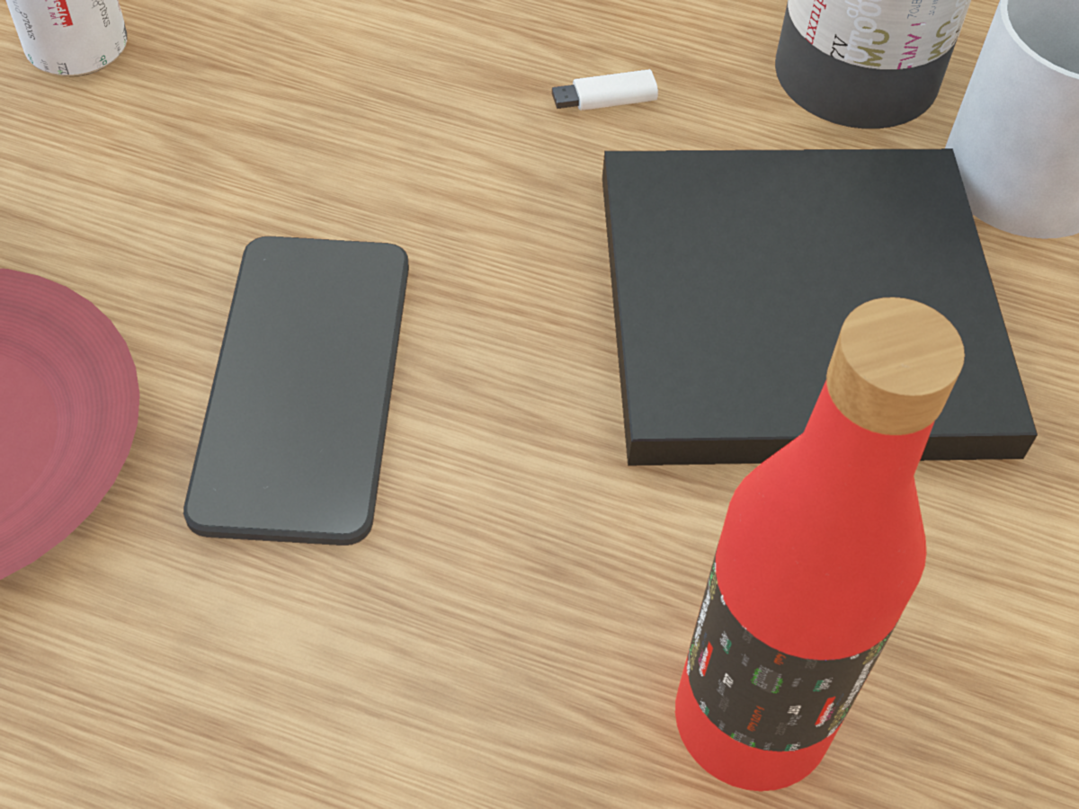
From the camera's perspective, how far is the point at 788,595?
1.286 feet

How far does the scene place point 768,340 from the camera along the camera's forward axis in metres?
0.602

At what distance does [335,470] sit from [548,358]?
0.365 feet

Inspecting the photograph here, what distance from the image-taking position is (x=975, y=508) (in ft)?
1.901

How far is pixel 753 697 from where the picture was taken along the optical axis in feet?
1.460

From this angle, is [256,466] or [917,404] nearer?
[917,404]

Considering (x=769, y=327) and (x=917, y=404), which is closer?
(x=917, y=404)

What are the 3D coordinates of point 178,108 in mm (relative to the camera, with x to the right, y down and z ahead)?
(-185, -152, 703)

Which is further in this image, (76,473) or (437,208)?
(437,208)

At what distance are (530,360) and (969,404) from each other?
0.626 ft

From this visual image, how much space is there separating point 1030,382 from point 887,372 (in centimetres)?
32.0

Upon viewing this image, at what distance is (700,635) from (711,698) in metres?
0.025

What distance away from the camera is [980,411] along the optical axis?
0.583 meters

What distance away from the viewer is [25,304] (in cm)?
61.0

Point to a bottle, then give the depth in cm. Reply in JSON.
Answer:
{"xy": [818, 556], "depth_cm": 38.1}

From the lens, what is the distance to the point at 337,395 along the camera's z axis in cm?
59.3

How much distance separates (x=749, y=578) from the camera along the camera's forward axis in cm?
40.0

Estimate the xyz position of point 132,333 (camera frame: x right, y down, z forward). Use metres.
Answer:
(-0.183, -0.032, 0.620)

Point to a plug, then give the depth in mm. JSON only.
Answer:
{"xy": [607, 91], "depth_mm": 706}
